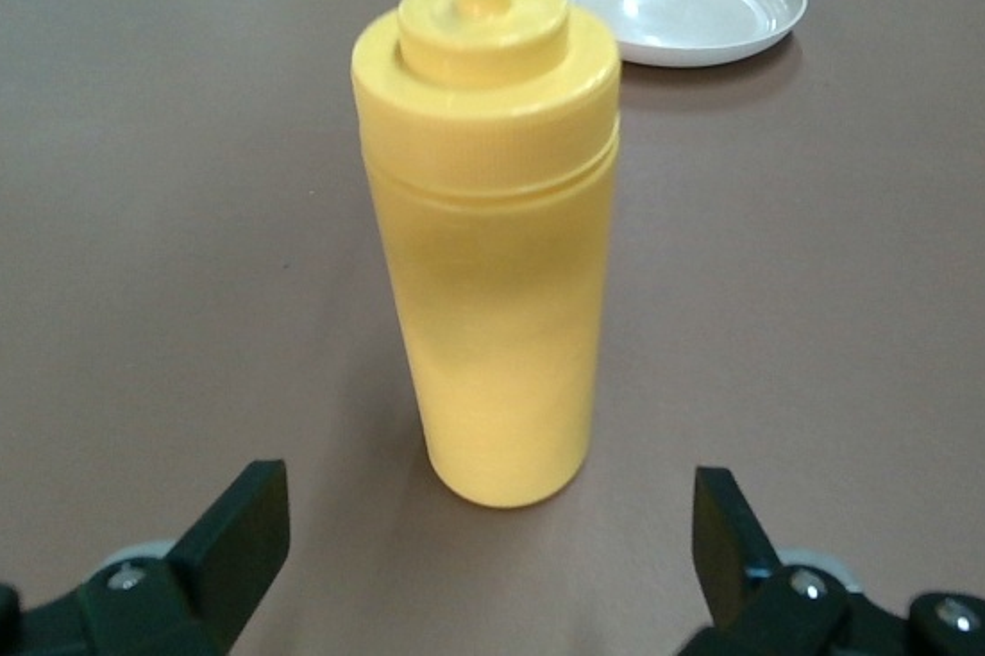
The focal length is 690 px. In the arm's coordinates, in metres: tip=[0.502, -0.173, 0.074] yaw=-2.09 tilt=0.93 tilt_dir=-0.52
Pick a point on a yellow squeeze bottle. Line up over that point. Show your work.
Yellow squeeze bottle: pixel (485, 83)
Where the gripper would land: (511, 605)
Error right in the image ≈ 0.001 m
Error up in the image ≈ 0.041 m
Image right, in the arm's axes = (cos(yaw), sin(yaw)) = (cos(-2.09), sin(-2.09)) = (-0.496, -0.868)
Image up, in the arm's axes = (-sin(yaw), cos(yaw)) = (0.868, -0.496)
Move = error right · image right + error up · image up = 0.001 · (-0.496, -0.868) + 0.041 · (0.868, -0.496) = (0.035, -0.021) m
Target = tip + move = (0.502, -0.173) + (0.035, -0.021) = (0.537, -0.194) m
Distance to move = √(0.035² + (-0.021)²) = 0.041 m
Lined up to begin with (within 0.02 m)? 0.041 ≥ 0.02, so no
